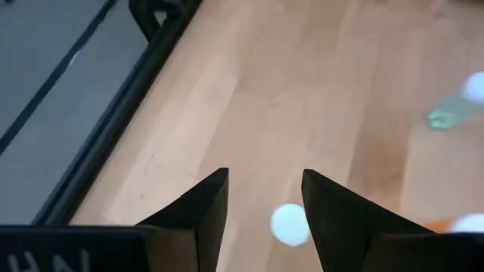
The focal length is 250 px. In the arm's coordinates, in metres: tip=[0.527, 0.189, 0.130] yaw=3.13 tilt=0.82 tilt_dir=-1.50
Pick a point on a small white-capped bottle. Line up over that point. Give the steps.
Small white-capped bottle: at (289, 224)
Going straight down, the gripper lands at: (268, 222)
Error right in the image ≈ 0.014 m
Error up in the image ≈ -0.010 m
Image right, in the arm's axes = (cos(yaw), sin(yaw)) = (cos(3.13), sin(3.13)) = (-1.000, 0.012)
Image up, in the arm's axes = (-sin(yaw), cos(yaw)) = (-0.012, -1.000)
Move = error right × image right + error up × image up = 0.014 × (-1.000, 0.012) + (-0.010) × (-0.012, -1.000) = (-0.014, 0.010) m
Goal = tip + move = (0.527, 0.189) + (-0.014, 0.010) = (0.513, 0.199) m
Length of the move = √((-0.014)² + 0.010²) = 0.017 m
Lined up before moving (within 0.02 m)? 0.017 < 0.02, so yes
